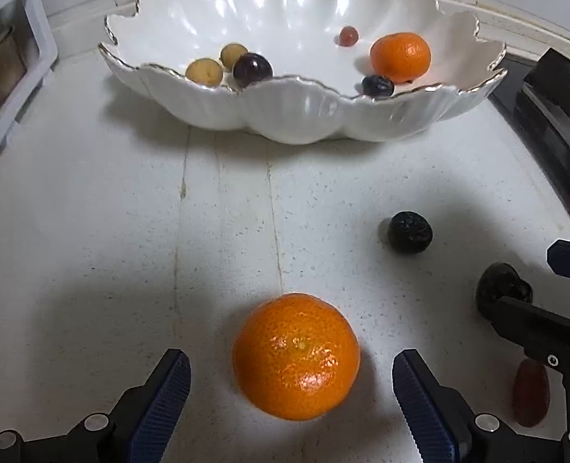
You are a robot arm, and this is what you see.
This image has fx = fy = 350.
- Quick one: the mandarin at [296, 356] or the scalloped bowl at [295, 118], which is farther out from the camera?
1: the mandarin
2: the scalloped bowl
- 2
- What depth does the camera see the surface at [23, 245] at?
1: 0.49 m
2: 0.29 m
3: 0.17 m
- 3
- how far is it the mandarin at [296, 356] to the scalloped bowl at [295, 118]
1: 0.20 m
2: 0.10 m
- 2
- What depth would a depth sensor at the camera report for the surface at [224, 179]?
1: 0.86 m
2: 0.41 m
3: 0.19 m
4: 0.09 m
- 3
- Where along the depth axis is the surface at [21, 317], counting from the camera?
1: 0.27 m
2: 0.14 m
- 2
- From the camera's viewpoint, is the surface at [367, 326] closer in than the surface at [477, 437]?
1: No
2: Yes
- 1
